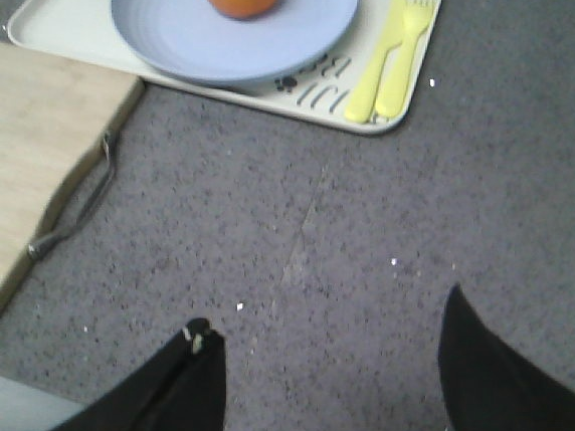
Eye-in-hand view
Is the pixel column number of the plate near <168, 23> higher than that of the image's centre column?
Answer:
no
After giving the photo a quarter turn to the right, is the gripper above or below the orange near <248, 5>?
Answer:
below
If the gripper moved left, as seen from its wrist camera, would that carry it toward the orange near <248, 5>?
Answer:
yes
